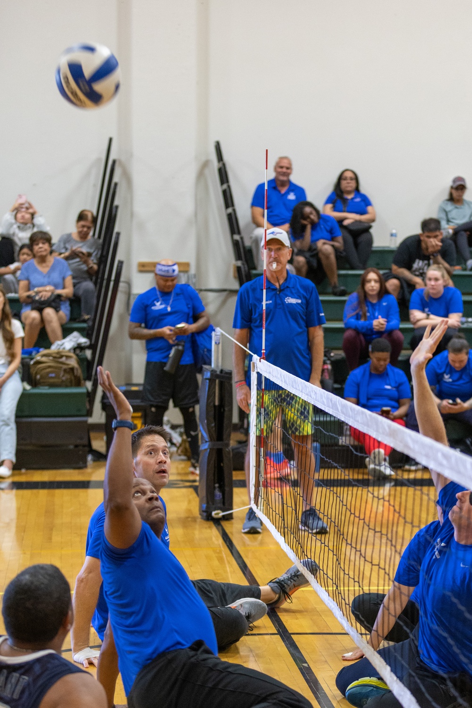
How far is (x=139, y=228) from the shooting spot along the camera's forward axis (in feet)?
67.5

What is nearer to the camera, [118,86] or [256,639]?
[256,639]

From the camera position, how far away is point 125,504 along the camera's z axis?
482cm

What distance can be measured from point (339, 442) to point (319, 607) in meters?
5.79

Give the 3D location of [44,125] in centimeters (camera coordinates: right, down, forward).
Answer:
(-276, -329, 2173)

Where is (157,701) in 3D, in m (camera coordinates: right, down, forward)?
(-0.25, 1.09, 4.75)

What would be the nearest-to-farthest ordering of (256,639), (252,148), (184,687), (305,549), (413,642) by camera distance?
(184,687), (413,642), (256,639), (305,549), (252,148)

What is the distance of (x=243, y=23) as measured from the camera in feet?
71.9

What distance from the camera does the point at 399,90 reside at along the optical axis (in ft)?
75.0

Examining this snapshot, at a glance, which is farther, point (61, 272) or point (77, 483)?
point (61, 272)

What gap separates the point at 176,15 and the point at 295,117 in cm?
286

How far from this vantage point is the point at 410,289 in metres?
20.2

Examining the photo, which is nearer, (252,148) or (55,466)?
(55,466)

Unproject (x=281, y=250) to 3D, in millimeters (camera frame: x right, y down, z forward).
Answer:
(342, -787, 11461)

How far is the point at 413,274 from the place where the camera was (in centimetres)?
2030

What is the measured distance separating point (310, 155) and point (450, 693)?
17562 millimetres

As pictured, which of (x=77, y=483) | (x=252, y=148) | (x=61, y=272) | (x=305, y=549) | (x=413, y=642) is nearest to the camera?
(x=413, y=642)

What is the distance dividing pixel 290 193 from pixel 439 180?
3.08 metres

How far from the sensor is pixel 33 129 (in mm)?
21687

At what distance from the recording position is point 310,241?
790 inches

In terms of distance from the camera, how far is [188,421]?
16484 millimetres

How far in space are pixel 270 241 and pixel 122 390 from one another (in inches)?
240

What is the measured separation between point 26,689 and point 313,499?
8191 millimetres
